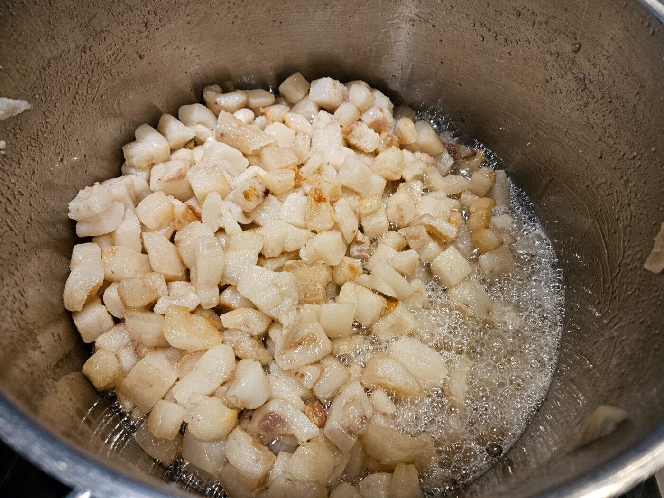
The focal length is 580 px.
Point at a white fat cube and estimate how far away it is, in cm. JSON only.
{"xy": [207, 271], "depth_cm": 20.0}
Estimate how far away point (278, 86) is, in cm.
27.6
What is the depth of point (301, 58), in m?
0.266
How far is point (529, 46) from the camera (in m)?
0.229
